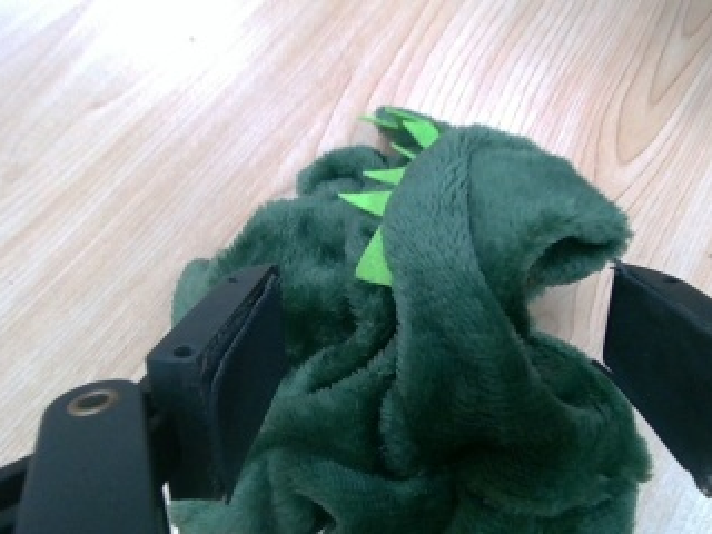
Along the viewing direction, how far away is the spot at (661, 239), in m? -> Around 0.194 m.
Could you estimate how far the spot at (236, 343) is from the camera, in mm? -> About 76 mm from the camera.
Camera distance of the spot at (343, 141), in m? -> 0.221 m or so.
